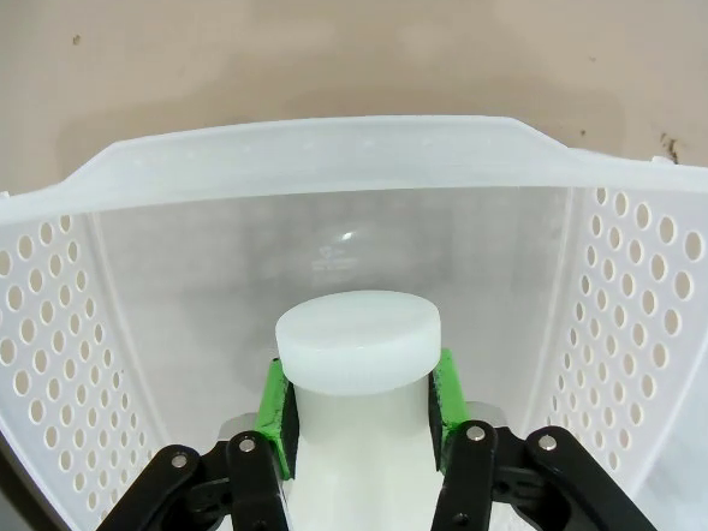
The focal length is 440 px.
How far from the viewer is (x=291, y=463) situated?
11.5 cm

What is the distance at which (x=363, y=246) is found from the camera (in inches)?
6.17

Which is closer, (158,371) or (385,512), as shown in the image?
(385,512)

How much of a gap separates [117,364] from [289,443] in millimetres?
99

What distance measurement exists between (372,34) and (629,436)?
161 mm

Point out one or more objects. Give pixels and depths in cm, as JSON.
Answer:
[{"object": "flask", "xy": [356, 327], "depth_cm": 13.0}]

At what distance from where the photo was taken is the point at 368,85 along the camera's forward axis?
0.134 m

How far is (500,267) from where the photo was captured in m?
0.162

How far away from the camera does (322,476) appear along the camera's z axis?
12.9 centimetres

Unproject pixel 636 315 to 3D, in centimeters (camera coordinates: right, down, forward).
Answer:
(9.2, 1.5, 12.1)

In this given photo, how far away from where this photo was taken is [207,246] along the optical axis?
15.4 cm

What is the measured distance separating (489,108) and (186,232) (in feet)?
0.380

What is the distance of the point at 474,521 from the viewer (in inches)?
2.82

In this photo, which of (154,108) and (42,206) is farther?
(154,108)

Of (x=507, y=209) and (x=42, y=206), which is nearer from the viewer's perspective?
(x=42, y=206)

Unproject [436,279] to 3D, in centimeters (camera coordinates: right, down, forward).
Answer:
(3.1, 0.5, 16.3)

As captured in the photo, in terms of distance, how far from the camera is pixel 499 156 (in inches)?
2.73

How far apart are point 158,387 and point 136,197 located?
13.9 centimetres
